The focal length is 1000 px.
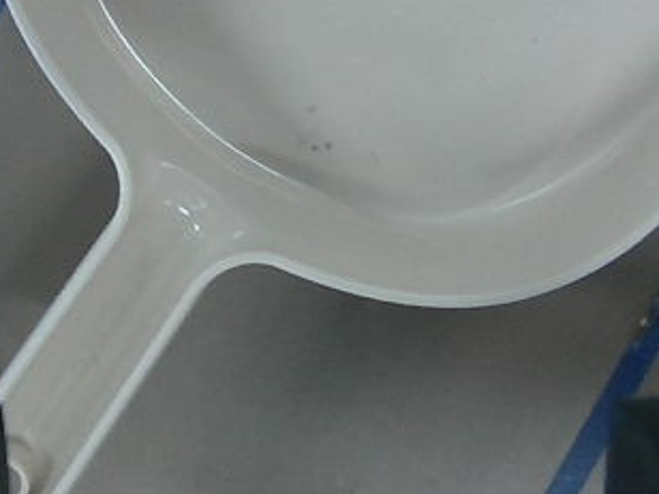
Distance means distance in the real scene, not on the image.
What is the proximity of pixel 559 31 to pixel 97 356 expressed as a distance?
0.551 feet

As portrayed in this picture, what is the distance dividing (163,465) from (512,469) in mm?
114

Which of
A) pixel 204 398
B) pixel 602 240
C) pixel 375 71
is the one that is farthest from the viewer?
pixel 204 398

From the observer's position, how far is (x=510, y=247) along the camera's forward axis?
30.5 cm

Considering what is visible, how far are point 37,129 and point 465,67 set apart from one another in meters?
0.135

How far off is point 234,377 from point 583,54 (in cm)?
14.9

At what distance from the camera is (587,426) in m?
0.338

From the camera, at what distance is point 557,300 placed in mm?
329

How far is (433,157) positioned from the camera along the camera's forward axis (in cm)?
31.4

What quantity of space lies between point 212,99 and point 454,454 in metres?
0.140

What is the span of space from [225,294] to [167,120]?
0.195 ft

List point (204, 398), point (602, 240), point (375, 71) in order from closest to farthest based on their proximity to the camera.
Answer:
1. point (602, 240)
2. point (375, 71)
3. point (204, 398)

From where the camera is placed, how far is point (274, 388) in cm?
33.1

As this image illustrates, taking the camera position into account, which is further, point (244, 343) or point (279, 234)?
point (244, 343)

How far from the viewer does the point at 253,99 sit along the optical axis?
0.308 metres

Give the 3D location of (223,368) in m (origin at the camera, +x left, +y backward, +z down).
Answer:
(0.035, -0.329, 0.040)

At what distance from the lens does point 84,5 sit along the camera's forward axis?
29.8cm

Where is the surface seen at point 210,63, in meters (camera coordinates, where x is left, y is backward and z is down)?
(0.037, -0.305, -0.057)

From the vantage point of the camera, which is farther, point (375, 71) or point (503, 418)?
point (503, 418)

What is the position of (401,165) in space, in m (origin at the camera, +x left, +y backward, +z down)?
(-0.022, -0.314, -0.025)

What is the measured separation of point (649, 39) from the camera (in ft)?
1.013

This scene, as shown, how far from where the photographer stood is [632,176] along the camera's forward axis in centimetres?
29.7

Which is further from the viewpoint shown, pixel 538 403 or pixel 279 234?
pixel 538 403
